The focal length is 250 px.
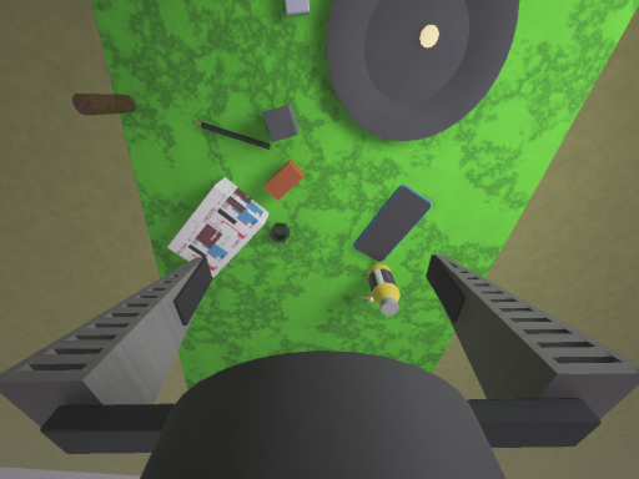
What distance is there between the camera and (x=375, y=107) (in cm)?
35.3

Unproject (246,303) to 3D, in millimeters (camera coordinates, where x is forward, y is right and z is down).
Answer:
(554, -163, 143)

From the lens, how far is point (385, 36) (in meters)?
0.319

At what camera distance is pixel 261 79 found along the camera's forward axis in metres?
0.347

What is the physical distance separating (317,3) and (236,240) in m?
0.343

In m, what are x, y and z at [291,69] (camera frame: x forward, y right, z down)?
(0.341, -0.038, -0.233)

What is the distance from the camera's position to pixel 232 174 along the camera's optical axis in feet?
1.354

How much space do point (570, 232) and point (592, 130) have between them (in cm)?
56.5

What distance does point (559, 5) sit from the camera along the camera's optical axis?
30.5 centimetres

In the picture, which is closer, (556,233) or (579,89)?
(579,89)

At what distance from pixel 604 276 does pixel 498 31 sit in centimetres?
208.7

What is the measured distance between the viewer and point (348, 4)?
0.297 meters

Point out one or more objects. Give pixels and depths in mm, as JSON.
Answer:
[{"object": "nut", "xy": [277, 236], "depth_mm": 462}, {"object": "box", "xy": [220, 226], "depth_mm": 408}, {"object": "coin", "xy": [428, 36], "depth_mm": 317}, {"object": "plate", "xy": [409, 72], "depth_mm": 338}, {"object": "pencil", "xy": [234, 135], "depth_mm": 376}, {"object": "block", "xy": [281, 122], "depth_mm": 339}]

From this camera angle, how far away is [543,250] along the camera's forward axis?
4.880ft

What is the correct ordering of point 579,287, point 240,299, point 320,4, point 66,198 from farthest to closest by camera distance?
point 579,287
point 66,198
point 240,299
point 320,4

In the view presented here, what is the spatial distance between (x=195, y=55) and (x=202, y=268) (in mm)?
359

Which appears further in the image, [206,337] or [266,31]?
[206,337]

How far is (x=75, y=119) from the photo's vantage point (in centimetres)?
117.5
